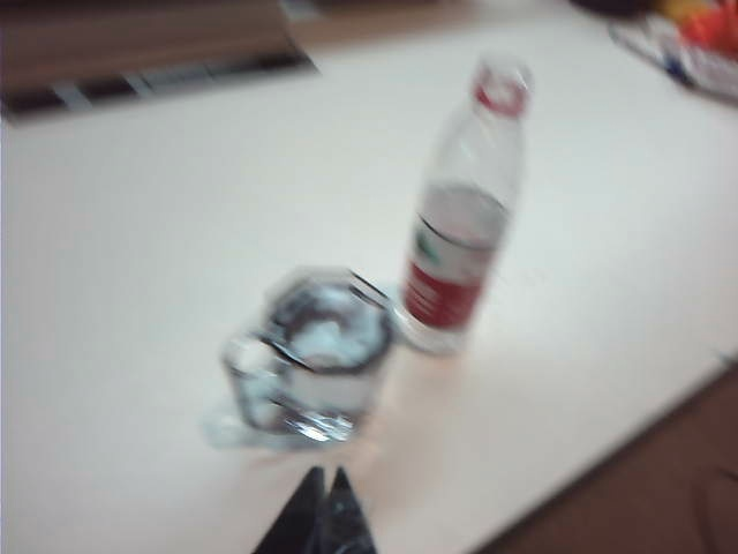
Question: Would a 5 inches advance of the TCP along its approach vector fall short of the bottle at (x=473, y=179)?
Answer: yes

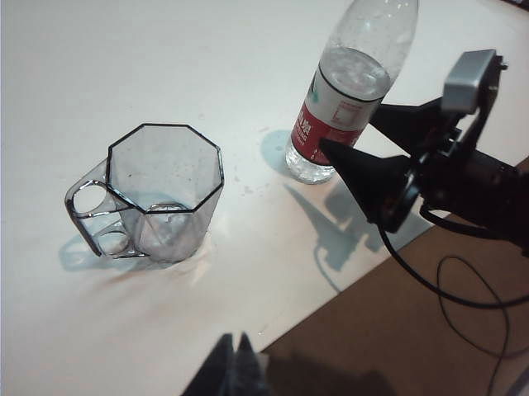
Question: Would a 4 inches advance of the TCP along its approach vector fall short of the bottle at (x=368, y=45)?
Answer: yes

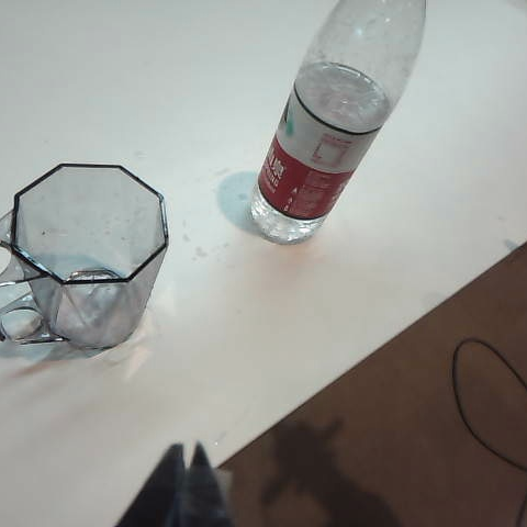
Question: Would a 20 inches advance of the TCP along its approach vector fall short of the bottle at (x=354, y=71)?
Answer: no

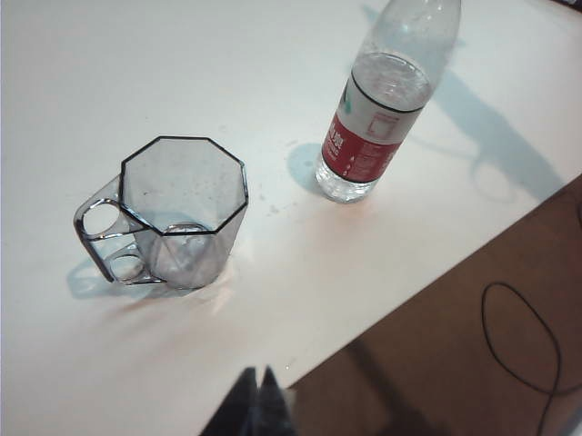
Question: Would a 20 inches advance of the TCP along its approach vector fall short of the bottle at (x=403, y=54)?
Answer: no

